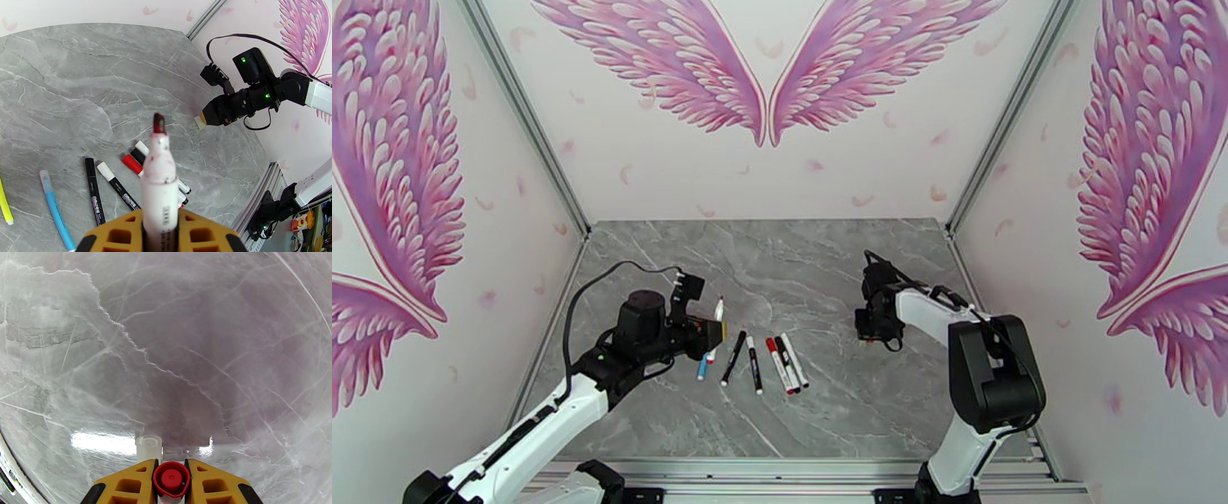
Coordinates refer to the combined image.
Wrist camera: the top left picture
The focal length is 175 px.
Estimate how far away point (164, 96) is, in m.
0.44
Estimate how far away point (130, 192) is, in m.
0.28
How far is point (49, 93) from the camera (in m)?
0.28
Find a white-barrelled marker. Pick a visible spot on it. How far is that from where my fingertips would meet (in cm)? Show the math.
Where the fingertips would meet: at (166, 215), depth ≈ 9.0 cm
White-barrelled marker: at (159, 178), depth ≈ 6.2 cm
Ahead = object depth - fingertip depth = 6.2 - 9.0 = -2.8 cm
Right of the fingertips ≈ -0.3 cm
Down from the fingertips ≈ -3.1 cm
Straight-line distance = √(ahead² + right² + down²) = √((-2.8)² + (-0.3)² + (-3.1)²) = 4.2 cm
